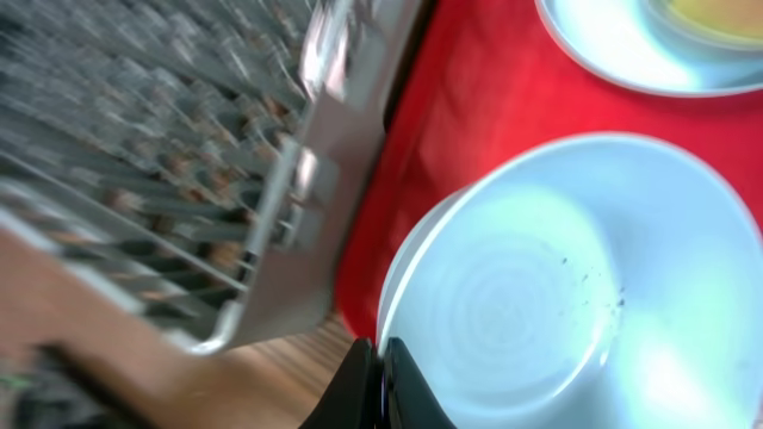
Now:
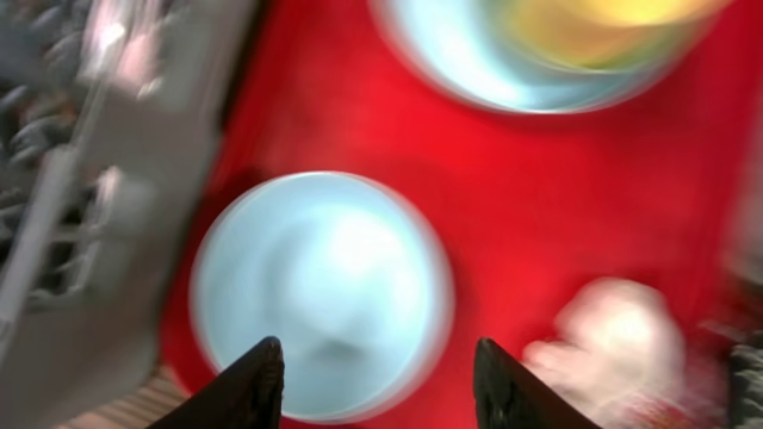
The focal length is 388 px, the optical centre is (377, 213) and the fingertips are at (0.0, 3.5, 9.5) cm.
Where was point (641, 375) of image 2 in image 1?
out of view
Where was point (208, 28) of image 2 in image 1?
[383, 43]
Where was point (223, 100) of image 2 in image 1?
[387, 104]
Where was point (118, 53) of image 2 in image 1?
[326, 69]
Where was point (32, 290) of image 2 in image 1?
[271, 236]
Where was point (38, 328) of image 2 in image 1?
[271, 264]
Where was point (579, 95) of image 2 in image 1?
[756, 73]
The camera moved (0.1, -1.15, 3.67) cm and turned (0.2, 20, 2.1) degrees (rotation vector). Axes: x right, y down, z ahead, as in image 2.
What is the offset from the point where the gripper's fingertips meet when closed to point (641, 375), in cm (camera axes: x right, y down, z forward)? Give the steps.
Match in image 1: out of view, so can't triangulate
Depth by eye: about 21.4 cm
Right of the camera: about 14.8 cm
Down from the camera: about 9.1 cm
From the fingertips = (right, down, depth) - fingertips = (14.8, 9.1, 21.4) - (0.0, 3.5, 9.5) = (14.8, 5.6, 11.9) cm
Would the fingertips close on that exact spot? no
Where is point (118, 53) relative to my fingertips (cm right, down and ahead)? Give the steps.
Match in image 1: (326, 69)
Lens distortion: small
With the camera's turn undone = (326, 69) rotated by (-0.2, -20, -2.1) degrees = (169, 58)
Shift in x = 169 - 118 = 51 px
Pixels from centre = 169 - 377 = -208 px
Depth = (focal length * move right - pixels from centre * move ahead) / shift = (388 * 0.1 - (-208) * 3.67) / 51 = (38.8 - (-763.36)) / 51 = 802.16 / 51 = 15.7 cm
Right of the camera: about -10.6 cm
Down from the camera: about -6.6 cm
From the fingertips = (right, down, depth) - fingertips = (-10.6, -6.6, 15.7) - (0.0, 3.5, 9.5) = (-10.6, -10.1, 6.2) cm
Would the fingertips close on that exact spot? no
